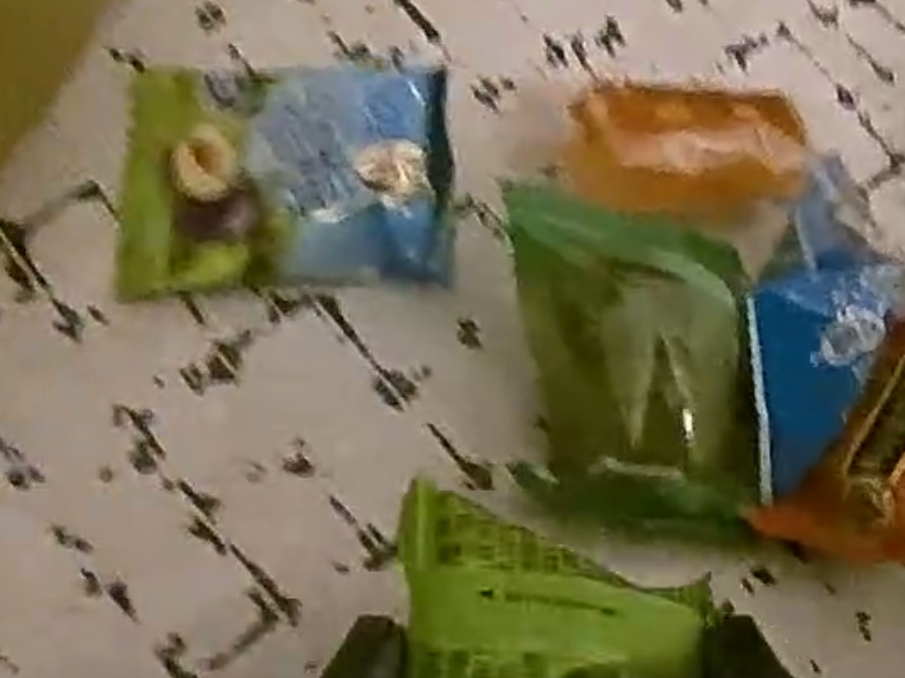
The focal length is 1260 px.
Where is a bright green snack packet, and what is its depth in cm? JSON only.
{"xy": [533, 658], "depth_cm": 13.2}
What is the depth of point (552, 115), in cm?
25.7
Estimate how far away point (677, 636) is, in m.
0.137
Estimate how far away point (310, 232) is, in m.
0.212
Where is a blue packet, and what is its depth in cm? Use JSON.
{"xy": [821, 345], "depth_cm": 21.5}
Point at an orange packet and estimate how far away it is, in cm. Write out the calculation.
Location: (685, 142)
Endpoints: (560, 146), (808, 165)
Size in the image = sqrt((808 - 560)**2 + (165 - 146)**2) = 249 px
True size ~ 4.9 cm
Depth = focal length * true size / size in the image = 1260 * 4.9 / 249 = 24.8 cm
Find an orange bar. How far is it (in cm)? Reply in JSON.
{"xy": [897, 438], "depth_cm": 22.0}
